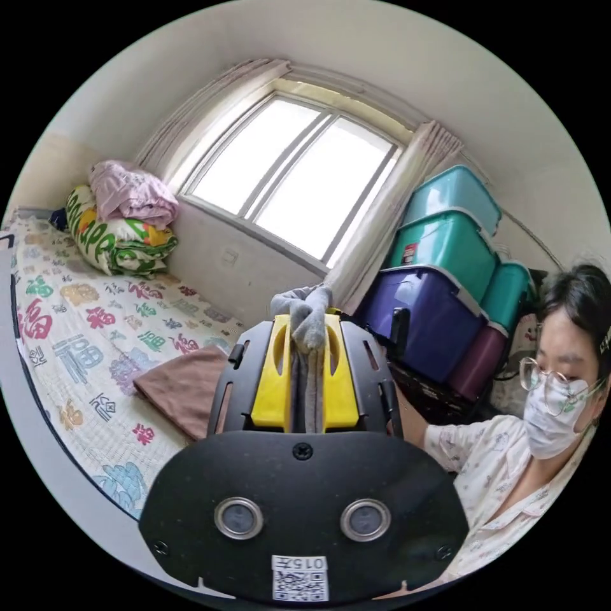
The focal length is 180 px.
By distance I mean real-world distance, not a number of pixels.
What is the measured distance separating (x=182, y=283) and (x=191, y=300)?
222 millimetres

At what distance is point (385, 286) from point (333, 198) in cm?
88.4

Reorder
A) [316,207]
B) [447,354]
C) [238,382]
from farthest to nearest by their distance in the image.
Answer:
[316,207] → [447,354] → [238,382]

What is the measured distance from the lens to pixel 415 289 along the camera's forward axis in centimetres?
56.1

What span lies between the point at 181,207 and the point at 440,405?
1812mm

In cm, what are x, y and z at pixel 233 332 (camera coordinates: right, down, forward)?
(-40.6, 11.3, 93.0)

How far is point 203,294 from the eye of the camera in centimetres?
107.3

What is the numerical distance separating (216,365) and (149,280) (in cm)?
79.7

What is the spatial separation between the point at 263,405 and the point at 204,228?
126.4cm

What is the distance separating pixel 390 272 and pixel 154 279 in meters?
1.346

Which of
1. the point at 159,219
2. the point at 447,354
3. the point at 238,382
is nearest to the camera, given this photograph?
the point at 238,382

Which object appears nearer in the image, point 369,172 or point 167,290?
point 167,290

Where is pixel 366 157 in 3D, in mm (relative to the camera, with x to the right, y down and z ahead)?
(516, -1328, 1146)

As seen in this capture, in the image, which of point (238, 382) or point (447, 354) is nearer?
point (238, 382)

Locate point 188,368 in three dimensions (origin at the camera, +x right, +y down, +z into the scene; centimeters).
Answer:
(-33.0, 15.8, 41.7)

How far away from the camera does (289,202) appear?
3.952 ft

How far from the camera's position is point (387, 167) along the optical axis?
1.167 m

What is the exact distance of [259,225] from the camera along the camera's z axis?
1.214m

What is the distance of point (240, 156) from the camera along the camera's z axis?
1.124m

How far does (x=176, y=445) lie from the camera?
255 millimetres

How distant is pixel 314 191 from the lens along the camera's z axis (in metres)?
1.198

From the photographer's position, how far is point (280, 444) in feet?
0.156
